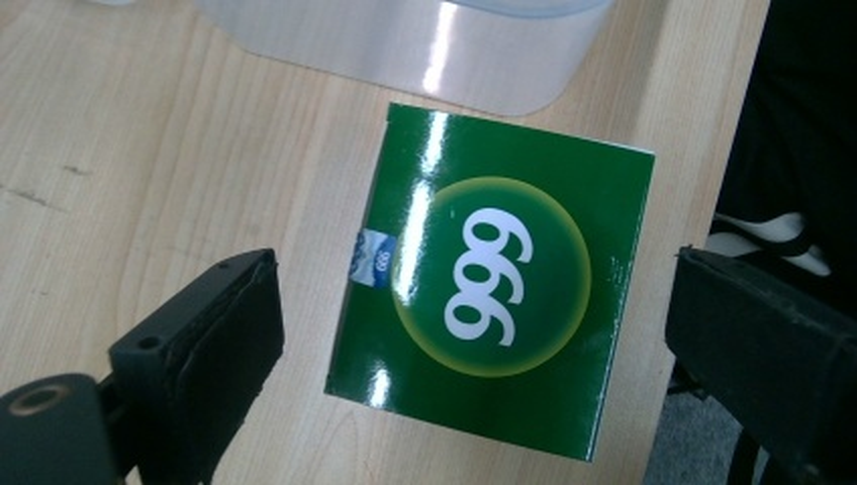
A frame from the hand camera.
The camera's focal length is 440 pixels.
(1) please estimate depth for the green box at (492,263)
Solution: ~11.9 cm
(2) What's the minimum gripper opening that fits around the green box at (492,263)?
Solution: ~7.3 cm
